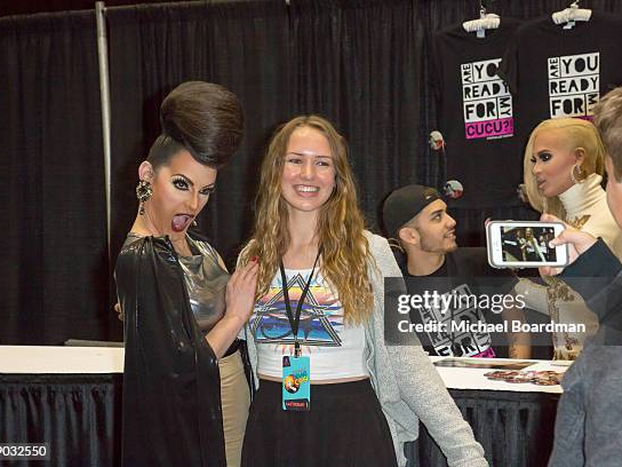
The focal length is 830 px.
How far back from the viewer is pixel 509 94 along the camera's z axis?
419 centimetres

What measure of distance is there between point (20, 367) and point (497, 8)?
2995 millimetres

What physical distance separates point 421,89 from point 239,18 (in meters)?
1.16

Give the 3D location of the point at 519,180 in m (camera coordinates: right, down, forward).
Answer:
(1.06, -0.27, 4.17)

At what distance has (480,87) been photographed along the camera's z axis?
168 inches

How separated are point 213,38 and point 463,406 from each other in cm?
321

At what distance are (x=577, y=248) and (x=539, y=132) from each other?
1922 mm

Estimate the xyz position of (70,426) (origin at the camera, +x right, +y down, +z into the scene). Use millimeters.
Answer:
(-798, 639, 2752)

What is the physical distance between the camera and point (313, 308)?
1.91m

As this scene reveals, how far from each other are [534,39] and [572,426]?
3.33m

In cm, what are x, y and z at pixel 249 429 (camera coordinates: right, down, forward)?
(-14, 46, 193)

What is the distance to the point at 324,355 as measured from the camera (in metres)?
1.90

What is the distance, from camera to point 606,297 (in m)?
1.35

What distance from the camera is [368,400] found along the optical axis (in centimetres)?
190

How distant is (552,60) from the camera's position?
13.3 ft

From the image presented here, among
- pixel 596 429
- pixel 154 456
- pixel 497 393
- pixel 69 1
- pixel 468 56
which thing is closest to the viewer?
pixel 596 429

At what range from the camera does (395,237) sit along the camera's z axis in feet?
12.4

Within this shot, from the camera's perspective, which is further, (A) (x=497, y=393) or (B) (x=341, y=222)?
(A) (x=497, y=393)

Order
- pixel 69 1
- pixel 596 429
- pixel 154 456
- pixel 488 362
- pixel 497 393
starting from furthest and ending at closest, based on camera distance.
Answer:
1. pixel 69 1
2. pixel 488 362
3. pixel 497 393
4. pixel 154 456
5. pixel 596 429

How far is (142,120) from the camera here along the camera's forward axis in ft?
16.3

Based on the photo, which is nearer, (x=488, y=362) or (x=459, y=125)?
(x=488, y=362)

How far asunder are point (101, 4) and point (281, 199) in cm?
303

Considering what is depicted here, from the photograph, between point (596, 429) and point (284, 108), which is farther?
point (284, 108)
